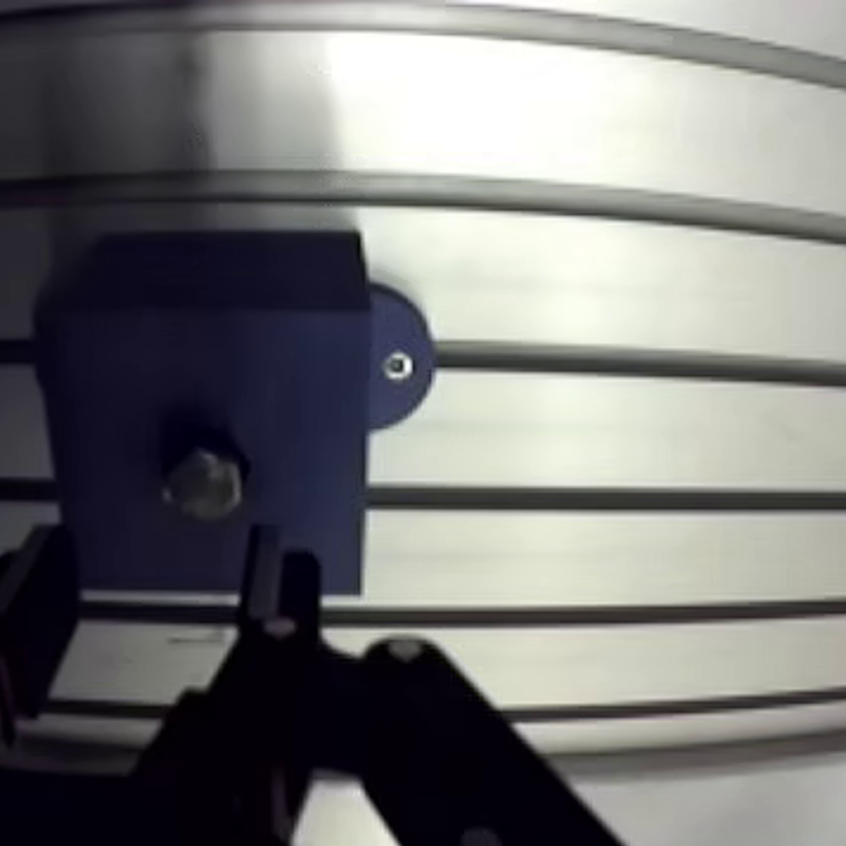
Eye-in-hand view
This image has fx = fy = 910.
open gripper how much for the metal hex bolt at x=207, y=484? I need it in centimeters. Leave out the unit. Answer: 1.7
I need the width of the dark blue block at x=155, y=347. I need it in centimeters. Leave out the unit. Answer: 7.3
